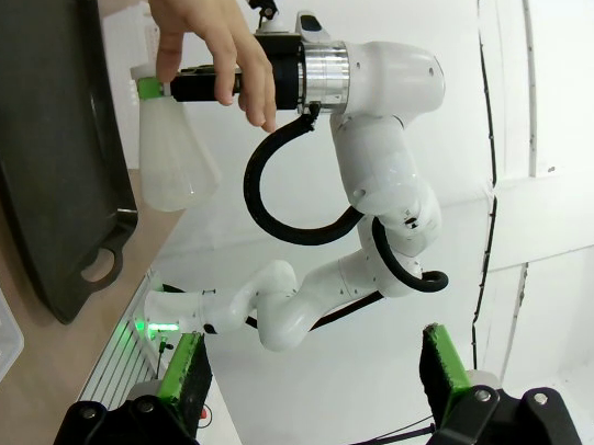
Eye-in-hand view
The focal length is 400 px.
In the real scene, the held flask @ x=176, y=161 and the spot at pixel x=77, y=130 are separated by 16.7 cm, point to point.
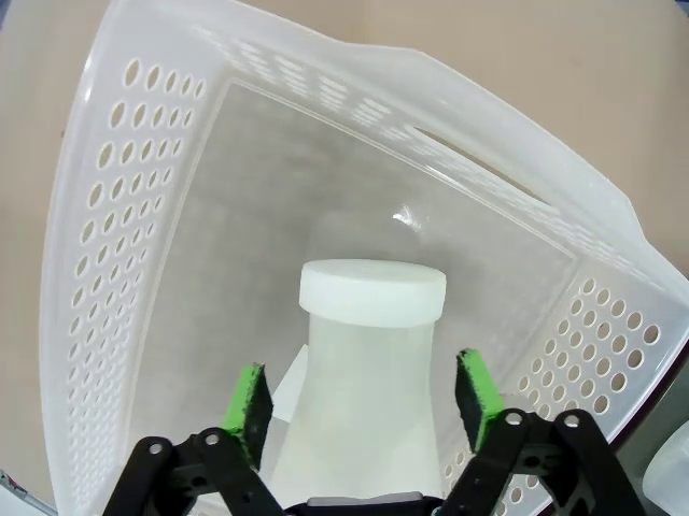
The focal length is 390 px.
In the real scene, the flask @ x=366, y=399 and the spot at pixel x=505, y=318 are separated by 9.5 cm, point to point.
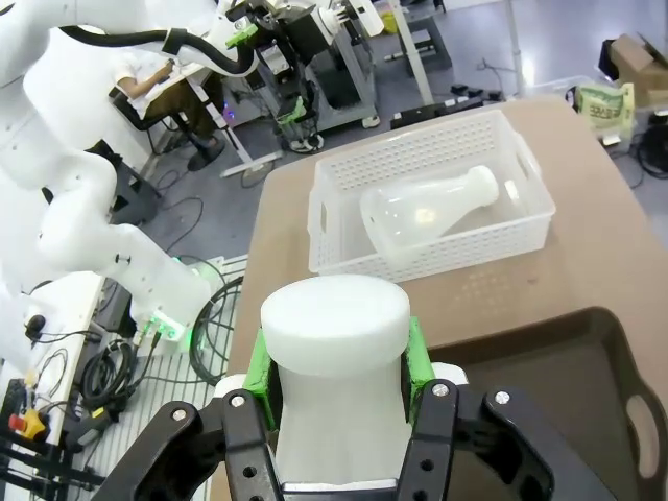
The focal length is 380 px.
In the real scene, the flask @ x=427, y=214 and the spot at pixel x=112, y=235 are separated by 51.4 cm, point to point.
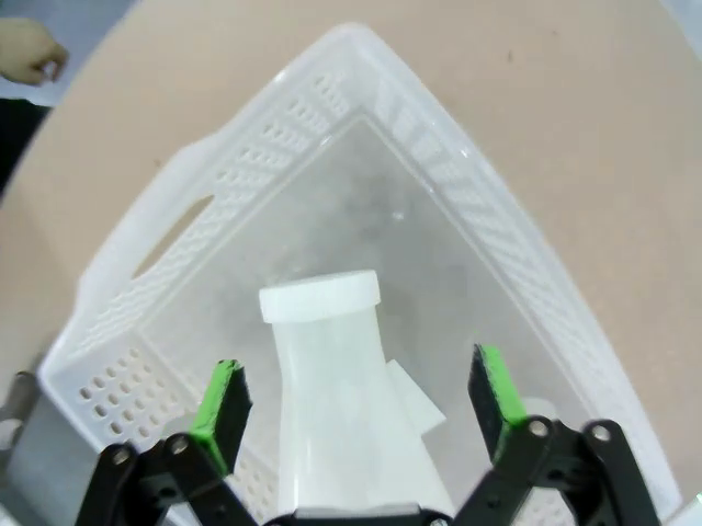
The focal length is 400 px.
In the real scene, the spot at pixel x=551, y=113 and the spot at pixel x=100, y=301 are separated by 23.4 cm, point to point.
